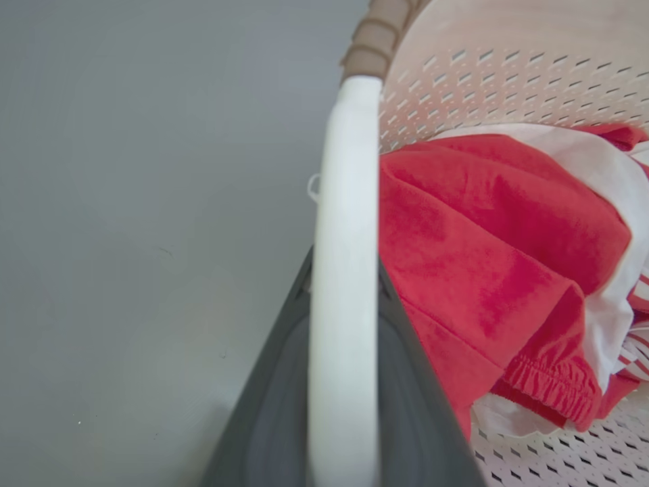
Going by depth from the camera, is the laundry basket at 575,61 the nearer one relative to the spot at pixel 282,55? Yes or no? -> Yes.
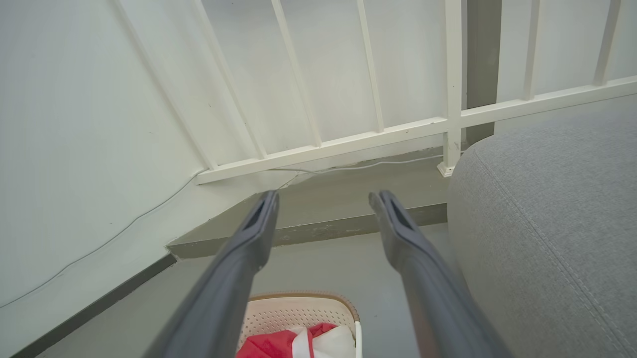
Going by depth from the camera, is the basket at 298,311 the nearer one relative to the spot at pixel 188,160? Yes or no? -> Yes.
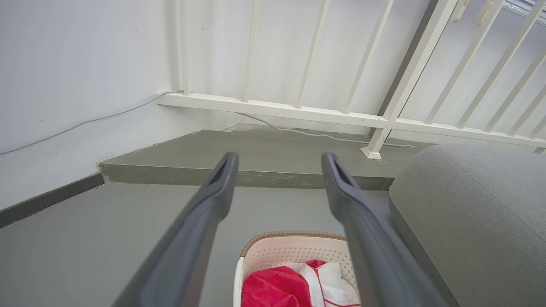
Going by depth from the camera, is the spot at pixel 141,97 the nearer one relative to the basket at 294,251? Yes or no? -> No.
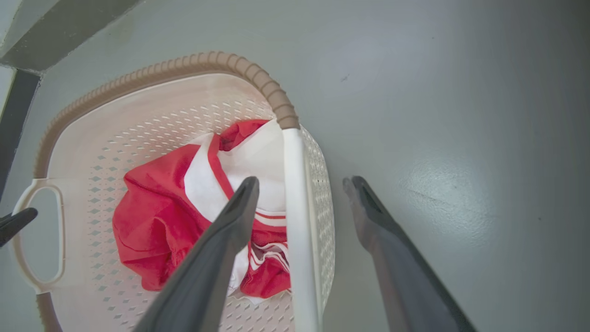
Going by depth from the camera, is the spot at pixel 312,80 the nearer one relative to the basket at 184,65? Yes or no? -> No.
